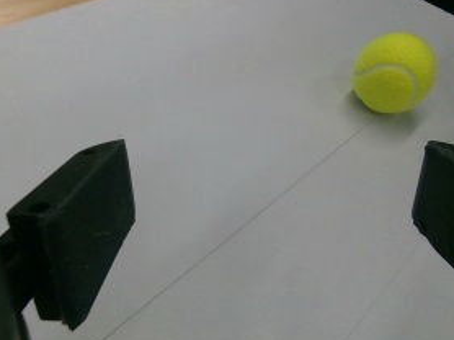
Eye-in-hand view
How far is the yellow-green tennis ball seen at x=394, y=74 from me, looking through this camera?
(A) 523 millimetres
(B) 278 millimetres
B
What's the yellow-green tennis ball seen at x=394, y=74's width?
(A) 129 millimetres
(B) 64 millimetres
B
